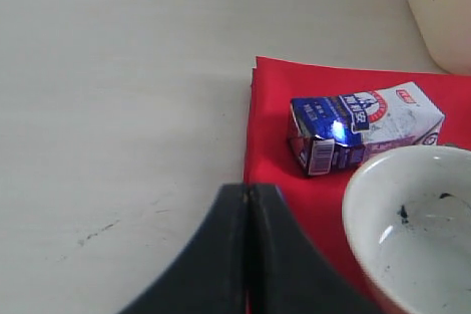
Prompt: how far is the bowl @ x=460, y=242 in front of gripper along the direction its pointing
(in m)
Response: 0.155

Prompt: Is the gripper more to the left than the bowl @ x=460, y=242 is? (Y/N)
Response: Y.

